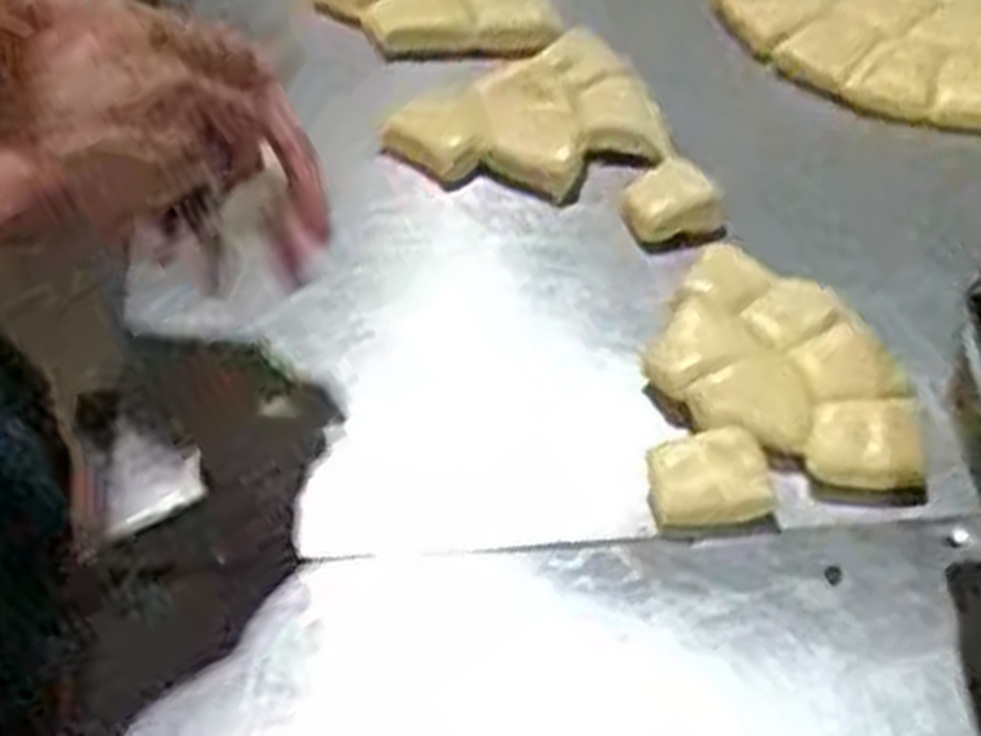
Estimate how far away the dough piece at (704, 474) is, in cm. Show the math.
Edges: (647, 480), (773, 480)
Actual span ≈ 6.1 cm
Span in pixels = 773 - 647 = 126 px
Focal length ≈ 1510 px
Depth = focal length · actual span / span in pixels = 1510 · 6.1 / 126 = 73.1 cm
